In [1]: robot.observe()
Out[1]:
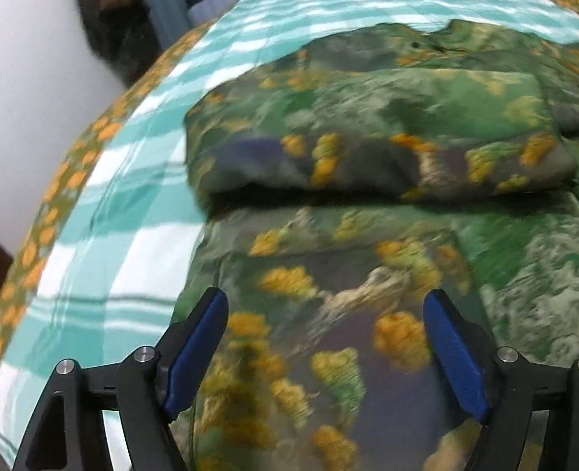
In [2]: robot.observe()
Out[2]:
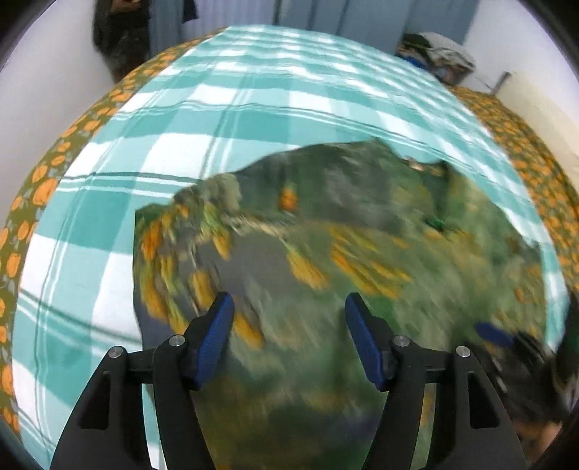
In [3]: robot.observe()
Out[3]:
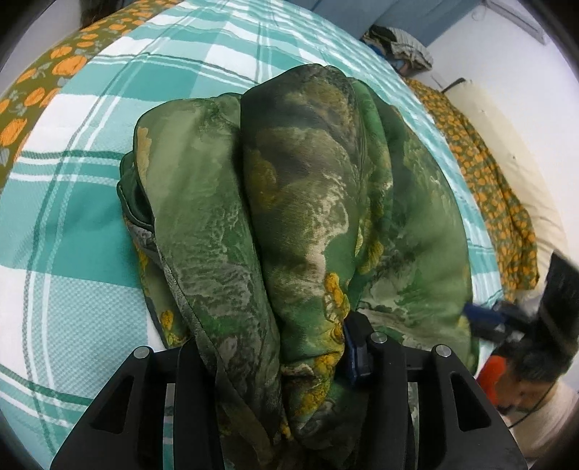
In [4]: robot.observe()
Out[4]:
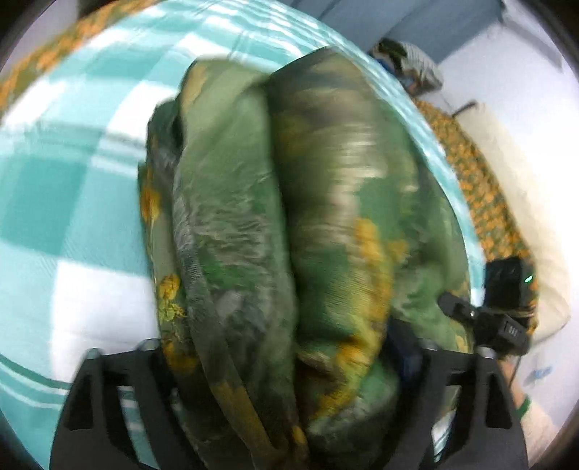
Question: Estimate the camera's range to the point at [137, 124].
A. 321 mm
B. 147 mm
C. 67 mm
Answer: B. 147 mm

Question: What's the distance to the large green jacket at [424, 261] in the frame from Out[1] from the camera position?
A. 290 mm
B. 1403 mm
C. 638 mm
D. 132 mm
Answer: D. 132 mm

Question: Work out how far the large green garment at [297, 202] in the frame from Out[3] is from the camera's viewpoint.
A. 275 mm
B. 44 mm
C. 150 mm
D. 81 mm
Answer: D. 81 mm

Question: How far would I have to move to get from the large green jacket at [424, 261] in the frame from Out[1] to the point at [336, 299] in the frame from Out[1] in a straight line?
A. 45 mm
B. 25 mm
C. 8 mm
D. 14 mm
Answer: A. 45 mm

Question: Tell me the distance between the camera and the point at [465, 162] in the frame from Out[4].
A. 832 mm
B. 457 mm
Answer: A. 832 mm

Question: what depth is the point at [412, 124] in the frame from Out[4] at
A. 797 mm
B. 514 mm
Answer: B. 514 mm

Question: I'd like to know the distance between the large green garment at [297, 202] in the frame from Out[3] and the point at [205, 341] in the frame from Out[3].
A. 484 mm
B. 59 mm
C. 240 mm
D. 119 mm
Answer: B. 59 mm

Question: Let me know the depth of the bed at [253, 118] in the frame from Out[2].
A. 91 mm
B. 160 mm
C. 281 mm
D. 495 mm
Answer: C. 281 mm

